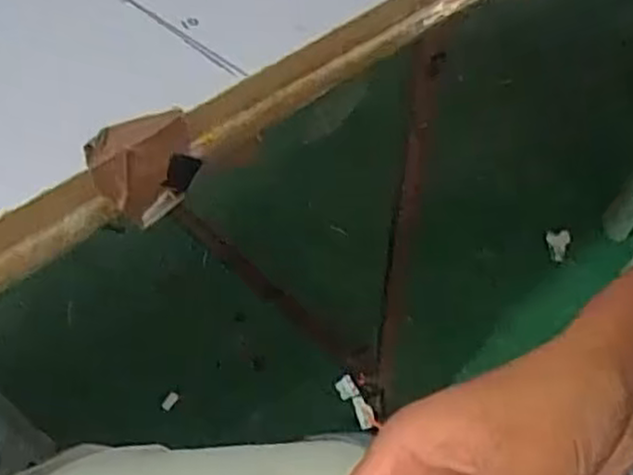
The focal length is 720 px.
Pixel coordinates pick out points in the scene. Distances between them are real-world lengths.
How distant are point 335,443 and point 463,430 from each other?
8.67 inches

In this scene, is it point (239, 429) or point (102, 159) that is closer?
point (102, 159)

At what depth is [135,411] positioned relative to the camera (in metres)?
1.07

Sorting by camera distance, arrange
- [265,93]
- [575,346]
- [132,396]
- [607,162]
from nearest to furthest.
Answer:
[575,346], [265,93], [132,396], [607,162]

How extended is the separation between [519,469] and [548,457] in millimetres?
11

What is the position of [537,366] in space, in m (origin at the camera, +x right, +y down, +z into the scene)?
(0.078, 0.046, 0.267)

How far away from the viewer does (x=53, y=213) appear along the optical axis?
298 millimetres

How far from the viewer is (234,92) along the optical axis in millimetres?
337

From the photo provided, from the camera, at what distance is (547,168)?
4.842ft

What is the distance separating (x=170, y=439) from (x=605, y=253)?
0.80 metres

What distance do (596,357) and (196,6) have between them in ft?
1.78

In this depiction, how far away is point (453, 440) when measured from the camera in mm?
250

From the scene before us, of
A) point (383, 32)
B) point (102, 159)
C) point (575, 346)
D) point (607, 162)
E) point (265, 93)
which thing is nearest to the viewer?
point (575, 346)

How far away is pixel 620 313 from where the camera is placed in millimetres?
289

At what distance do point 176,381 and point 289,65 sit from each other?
81.0 cm

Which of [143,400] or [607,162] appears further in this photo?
[607,162]

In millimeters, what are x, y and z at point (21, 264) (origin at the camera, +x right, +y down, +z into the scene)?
(-125, 11, 297)

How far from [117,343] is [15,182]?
0.44 meters

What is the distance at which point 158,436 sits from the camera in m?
1.08

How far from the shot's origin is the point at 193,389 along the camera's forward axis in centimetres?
109.4

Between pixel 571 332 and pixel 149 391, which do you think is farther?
pixel 149 391

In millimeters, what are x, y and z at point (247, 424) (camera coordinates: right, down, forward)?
(-108, 292, 1117)

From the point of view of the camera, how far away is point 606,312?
0.29 meters
